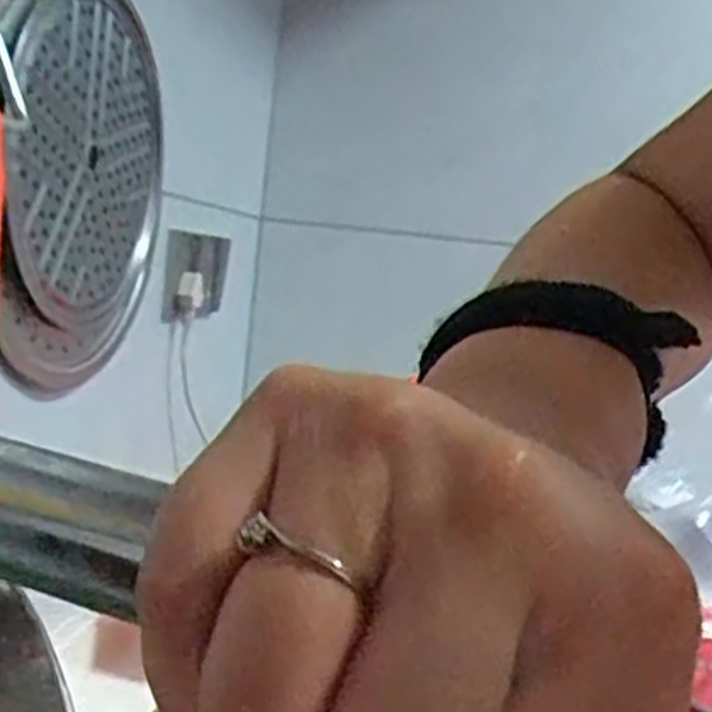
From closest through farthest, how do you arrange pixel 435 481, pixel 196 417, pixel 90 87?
pixel 435 481 → pixel 90 87 → pixel 196 417

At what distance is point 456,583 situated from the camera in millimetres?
124

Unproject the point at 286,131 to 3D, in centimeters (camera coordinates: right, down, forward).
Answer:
(-7.1, -23.0, 98.7)

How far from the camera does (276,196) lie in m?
1.016

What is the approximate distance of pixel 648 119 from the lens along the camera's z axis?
129.5 centimetres

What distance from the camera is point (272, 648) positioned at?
124 mm

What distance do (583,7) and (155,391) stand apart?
0.686 meters

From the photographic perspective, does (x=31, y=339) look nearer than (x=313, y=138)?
Yes

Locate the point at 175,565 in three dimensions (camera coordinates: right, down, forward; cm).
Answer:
(-2.5, 3.0, 13.6)

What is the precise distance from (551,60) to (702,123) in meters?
0.854

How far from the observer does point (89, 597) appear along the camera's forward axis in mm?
161

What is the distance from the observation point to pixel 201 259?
0.868 meters

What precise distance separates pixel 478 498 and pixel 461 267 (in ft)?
3.514

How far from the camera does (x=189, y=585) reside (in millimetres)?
133

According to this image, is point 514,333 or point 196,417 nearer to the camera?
point 514,333

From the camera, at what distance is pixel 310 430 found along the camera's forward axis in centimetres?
14.3

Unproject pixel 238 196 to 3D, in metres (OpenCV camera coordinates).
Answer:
(-0.114, -0.155, 0.933)

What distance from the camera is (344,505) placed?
5.23 inches

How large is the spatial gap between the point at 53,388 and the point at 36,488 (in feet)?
1.646

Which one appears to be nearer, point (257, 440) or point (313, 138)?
point (257, 440)

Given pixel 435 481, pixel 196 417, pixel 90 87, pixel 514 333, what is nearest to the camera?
pixel 435 481

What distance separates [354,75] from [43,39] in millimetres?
495

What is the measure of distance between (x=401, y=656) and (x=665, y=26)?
4.198 feet
